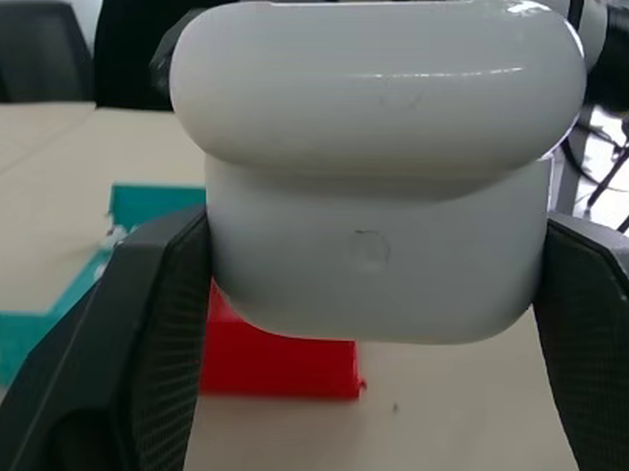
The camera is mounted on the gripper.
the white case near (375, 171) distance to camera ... 8.0 cm
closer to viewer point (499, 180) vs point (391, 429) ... point (499, 180)
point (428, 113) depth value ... 7.4 cm
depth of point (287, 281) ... 9.1 cm
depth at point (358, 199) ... 8.5 cm
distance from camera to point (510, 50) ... 7.3 cm
